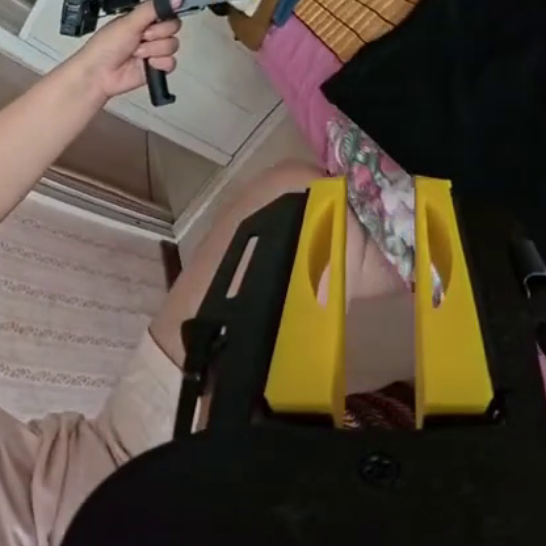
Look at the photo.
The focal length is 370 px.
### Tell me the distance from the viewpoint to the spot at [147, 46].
Roughly 299 mm

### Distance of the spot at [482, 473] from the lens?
Roughly 45 mm

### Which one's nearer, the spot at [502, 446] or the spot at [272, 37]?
The spot at [502, 446]

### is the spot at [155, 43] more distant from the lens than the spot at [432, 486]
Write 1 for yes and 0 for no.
1

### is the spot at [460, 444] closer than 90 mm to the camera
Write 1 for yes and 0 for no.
1

